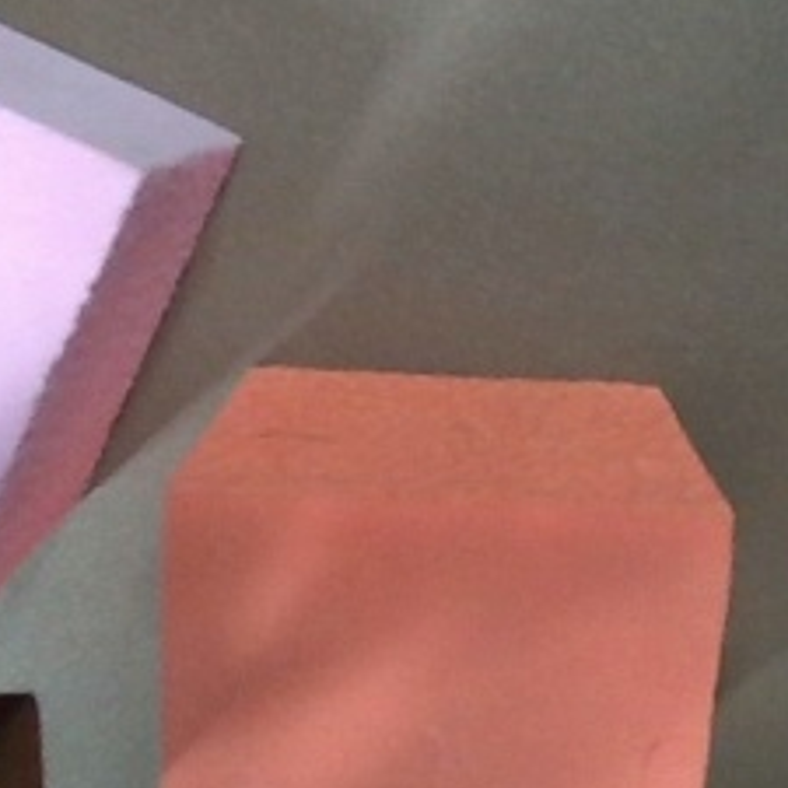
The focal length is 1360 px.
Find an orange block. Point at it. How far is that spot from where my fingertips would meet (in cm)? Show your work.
Where the fingertips would meet: at (437, 777), depth ≈ 16.4 cm
Orange block: at (446, 709), depth ≈ 14.4 cm
Ahead = object depth - fingertip depth = 14.4 - 16.4 = -2.0 cm
Right of the fingertips ≈ 0.2 cm
Down from the fingertips ≈ -1.5 cm
Straight-line distance = √(ahead² + right² + down²) = √((-2.0)² + 0.2² + (-1.5)²) = 2.5 cm
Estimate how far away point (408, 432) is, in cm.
16.6
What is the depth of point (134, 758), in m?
0.21
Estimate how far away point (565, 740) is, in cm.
14.5
